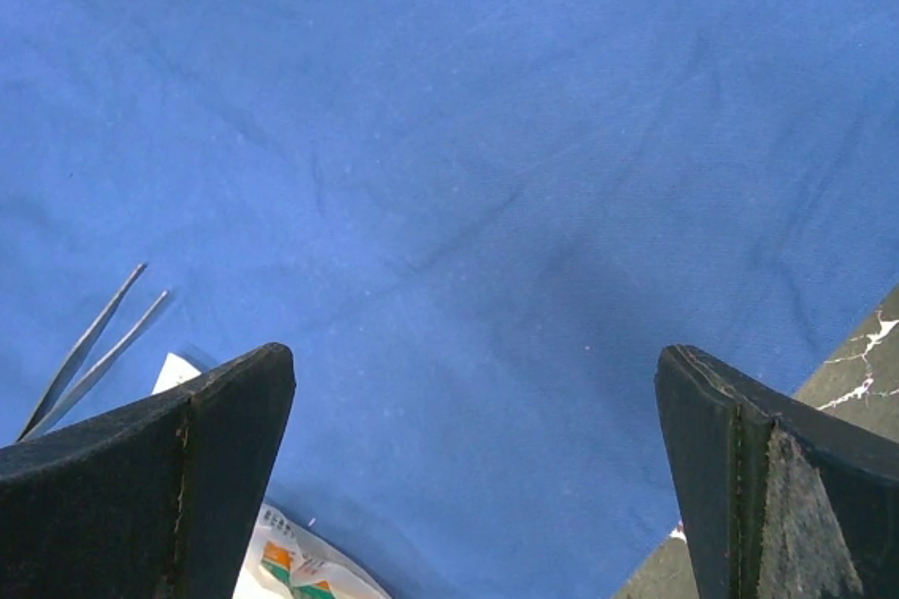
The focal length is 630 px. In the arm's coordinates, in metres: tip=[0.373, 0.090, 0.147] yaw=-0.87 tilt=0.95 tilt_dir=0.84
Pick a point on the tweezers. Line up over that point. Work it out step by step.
Tweezers: pixel (53, 406)
Going straight down, the gripper lands at: (534, 338)
Error right in the picture ≈ -0.242 m
Error up in the picture ≈ -0.035 m
Picture right, in the arm's axes = (cos(yaw), sin(yaw)) = (cos(-0.87), sin(-0.87)) = (0.645, -0.764)
Picture up, in the arm's axes = (-sin(yaw), cos(yaw)) = (0.764, 0.645)
Move = error right × picture right + error up × picture up = -0.242 × (0.645, -0.764) + (-0.035) × (0.764, 0.645) = (-0.183, 0.162) m
Target = tip + move = (0.373, 0.090) + (-0.183, 0.162) = (0.190, 0.252) m
Distance to move = √((-0.183)² + 0.162²) = 0.244 m
Lined up already (within 0.02 m)? 0.244 ≥ 0.02, so no
